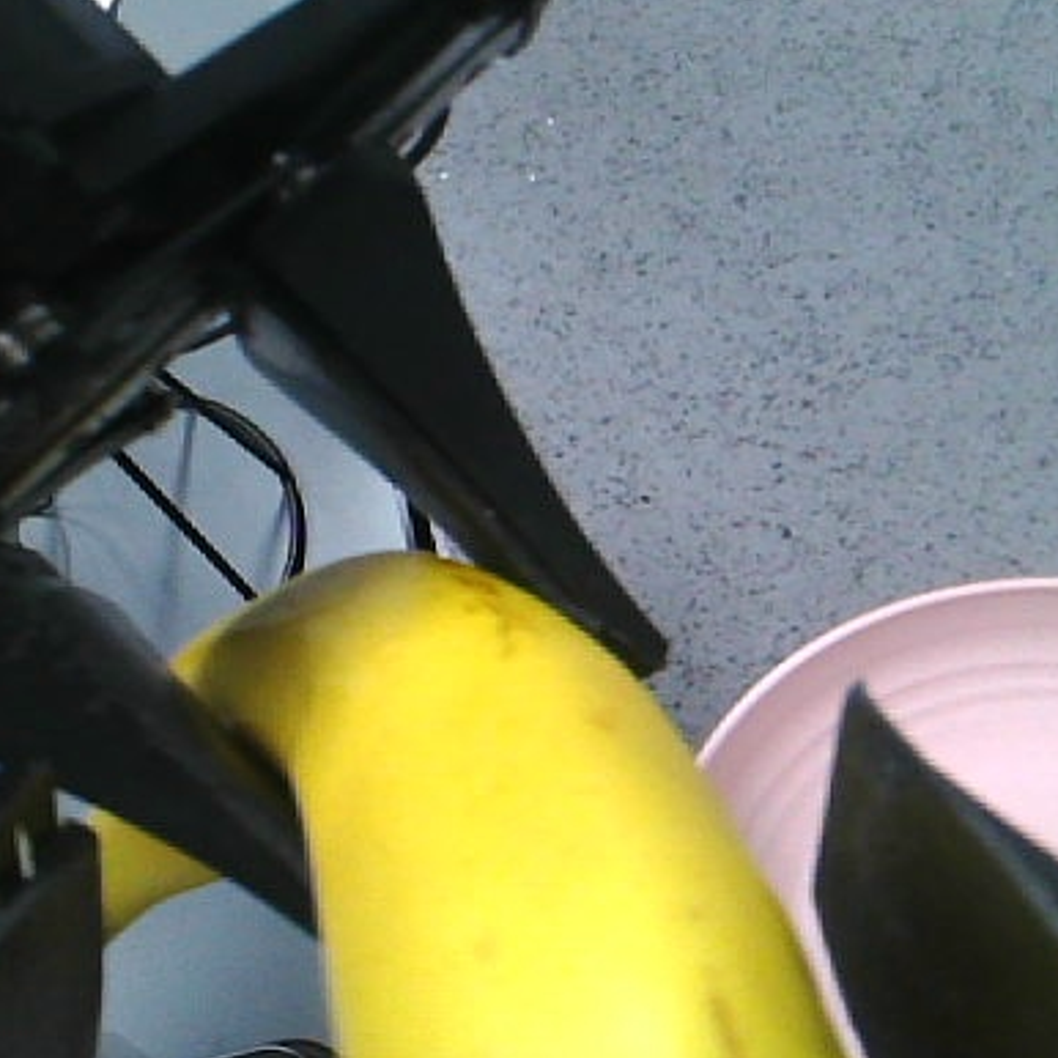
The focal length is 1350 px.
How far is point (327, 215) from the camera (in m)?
0.162
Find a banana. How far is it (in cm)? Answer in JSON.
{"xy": [568, 977], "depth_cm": 9.6}
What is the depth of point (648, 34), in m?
0.525
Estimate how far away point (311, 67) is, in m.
0.165
